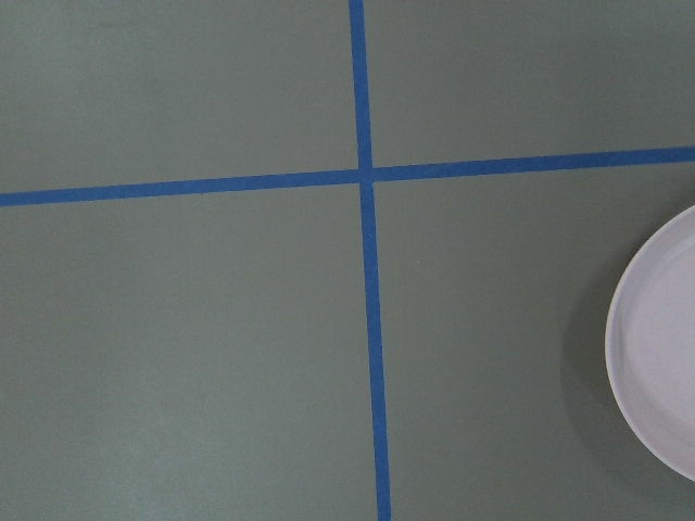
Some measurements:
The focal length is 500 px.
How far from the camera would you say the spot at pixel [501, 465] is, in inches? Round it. approx. 14 inches
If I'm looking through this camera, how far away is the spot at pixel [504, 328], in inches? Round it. approx. 14 inches
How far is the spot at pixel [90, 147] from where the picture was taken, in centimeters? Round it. approx. 38 centimeters
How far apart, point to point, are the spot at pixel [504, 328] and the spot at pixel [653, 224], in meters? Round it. approx. 0.12 meters
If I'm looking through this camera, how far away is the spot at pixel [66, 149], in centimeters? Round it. approx. 38 centimeters
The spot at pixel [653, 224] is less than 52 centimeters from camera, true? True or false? true
